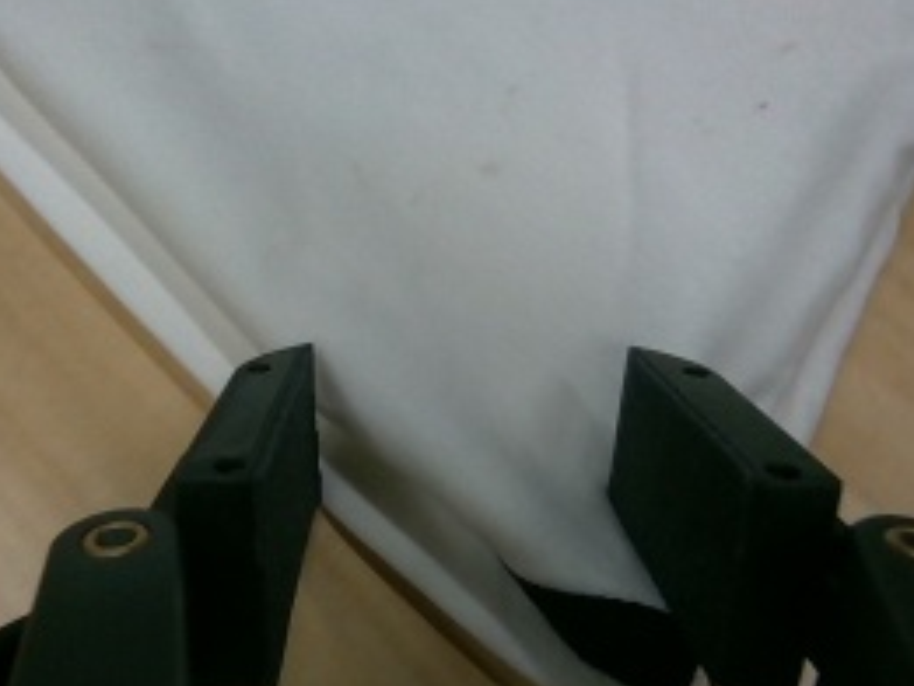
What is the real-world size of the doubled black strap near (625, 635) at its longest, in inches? ~0.9 in
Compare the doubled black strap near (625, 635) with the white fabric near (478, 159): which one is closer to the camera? the doubled black strap
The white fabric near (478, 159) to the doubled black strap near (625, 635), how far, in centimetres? ~7.8 cm
